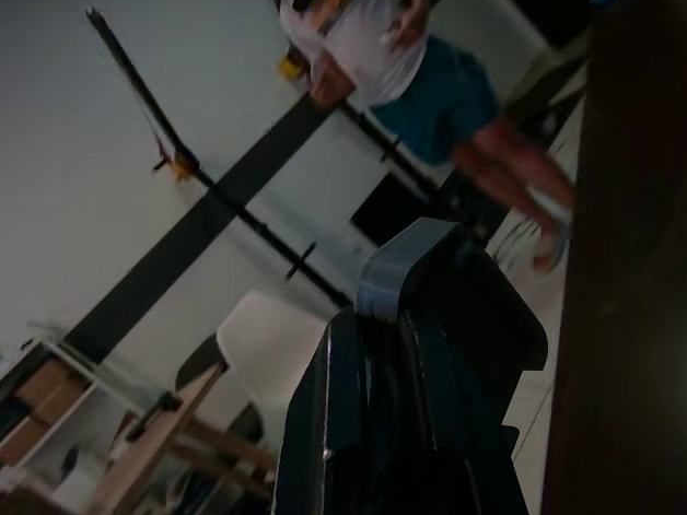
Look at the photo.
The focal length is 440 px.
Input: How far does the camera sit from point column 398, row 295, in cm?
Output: Point column 398, row 295 sits about 9.3 cm away.
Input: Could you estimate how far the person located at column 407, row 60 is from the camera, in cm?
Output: Close to 119.7 cm.
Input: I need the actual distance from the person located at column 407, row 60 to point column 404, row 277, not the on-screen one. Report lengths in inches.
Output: I get 48.8 in.
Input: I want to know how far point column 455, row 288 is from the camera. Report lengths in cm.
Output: I'd estimate 11.8 cm.
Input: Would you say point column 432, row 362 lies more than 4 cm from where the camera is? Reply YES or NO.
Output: YES
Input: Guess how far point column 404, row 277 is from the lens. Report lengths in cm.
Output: That's 9.6 cm.
